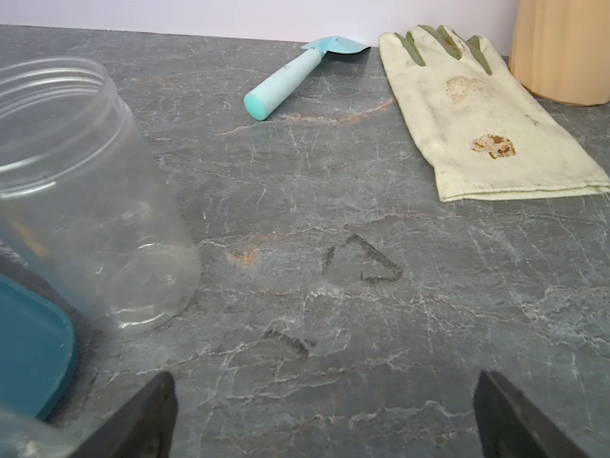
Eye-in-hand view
<question>How far into the scene is the spot at (527, 418), counting from the camera, in metres? No need to be exact. Reply in plain English.</question>
<answer>0.07 m.</answer>
<question>What's the z-distance of the spot at (413, 148) from the camera, in metres? No need to be exact. Reply in plain English.</question>
<answer>Approximately 0.30 m.</answer>
<question>What's the camera's distance to the spot at (343, 220), in metres? No need to be exact. Reply in plain English.</question>
<answer>I'd say 0.25 m.</answer>
<question>From this vantage point, how far off is the spot at (264, 36), in metres? No need to be exact. Reply in plain English.</question>
<answer>Estimated at 0.44 m.</answer>
<question>Range to the spot at (322, 366), in metres? No need to be exact. Reply in plain English.</question>
<answer>That's 0.19 m.</answer>
<question>How far does the camera sit from the spot at (102, 157), in metres? No need to be exact. Reply in plain English.</question>
<answer>I'd say 0.14 m.</answer>
<question>Along the viewing direction, how far away is the spot at (314, 129), in metres? No need to be exact. Reply in plain English.</question>
<answer>That's 0.32 m.</answer>
